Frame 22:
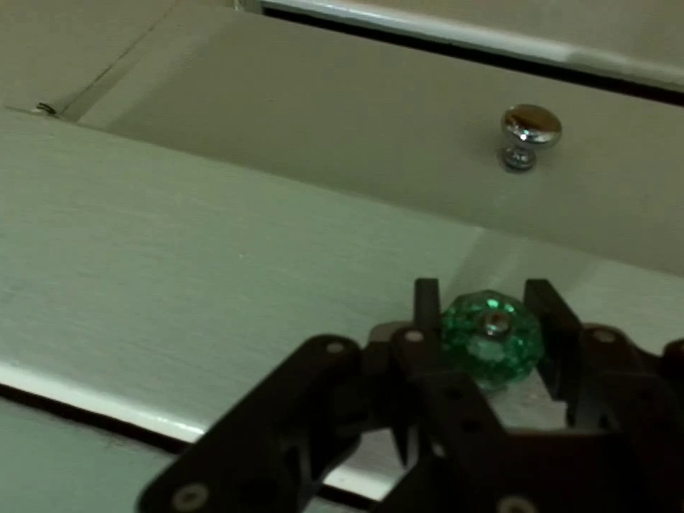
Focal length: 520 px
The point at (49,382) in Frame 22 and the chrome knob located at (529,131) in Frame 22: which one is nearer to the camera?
Comparing how far the point at (49,382) in Frame 22 and the chrome knob located at (529,131) in Frame 22 are from the camera, the nearer is the point at (49,382) in Frame 22.
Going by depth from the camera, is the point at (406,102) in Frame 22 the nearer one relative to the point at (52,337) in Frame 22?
No
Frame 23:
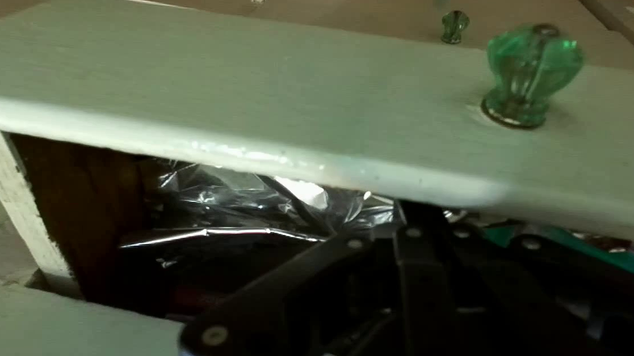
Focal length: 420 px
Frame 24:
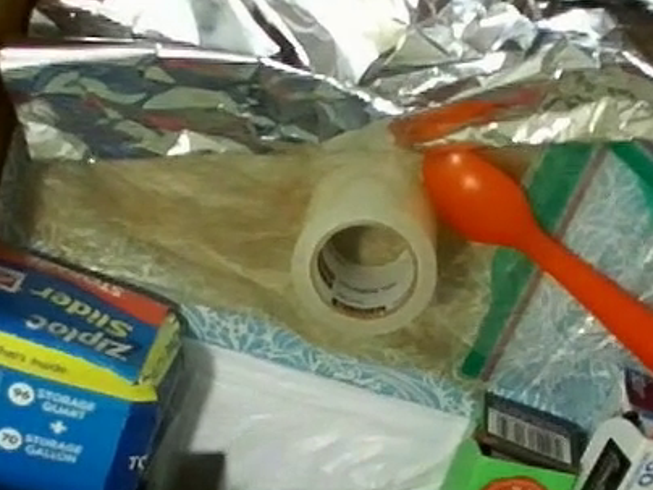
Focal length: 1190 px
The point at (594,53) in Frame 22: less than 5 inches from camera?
No
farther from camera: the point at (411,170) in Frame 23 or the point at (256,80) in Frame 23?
From the camera's viewpoint, the farther of the point at (411,170) in Frame 23 and the point at (256,80) in Frame 23 is the point at (256,80) in Frame 23.
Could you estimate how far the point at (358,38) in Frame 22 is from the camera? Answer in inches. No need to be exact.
From where the picture was taken, the point at (358,38) in Frame 22 is about 13 inches away.
